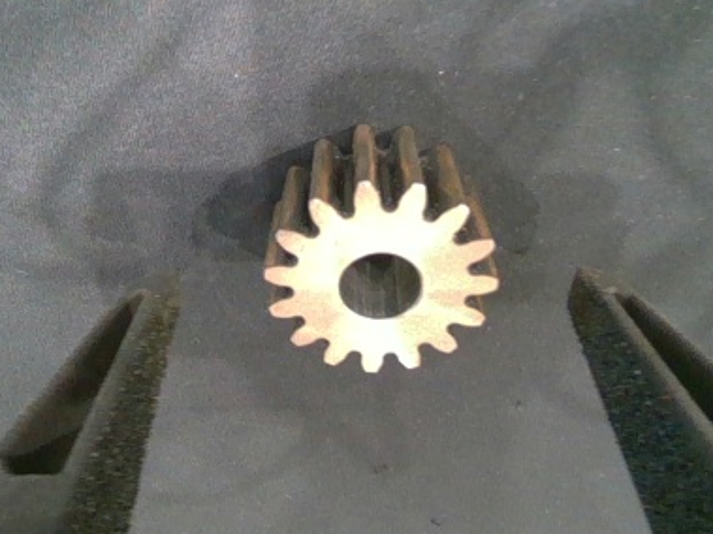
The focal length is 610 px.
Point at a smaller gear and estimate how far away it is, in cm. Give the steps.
Position in the image: (377, 277)
Opposite edges: (365, 126), (388, 352)
Span in the image = √((388 − 365)² + (352 − 126)²) = 227 px
True span ≈ 4.3 cm
Distance = focal length × true span / span in the image = 610 × 4.3 / 227 = 11.6 cm
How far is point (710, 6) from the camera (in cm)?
10.4
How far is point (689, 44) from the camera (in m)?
0.11
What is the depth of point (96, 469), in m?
0.08
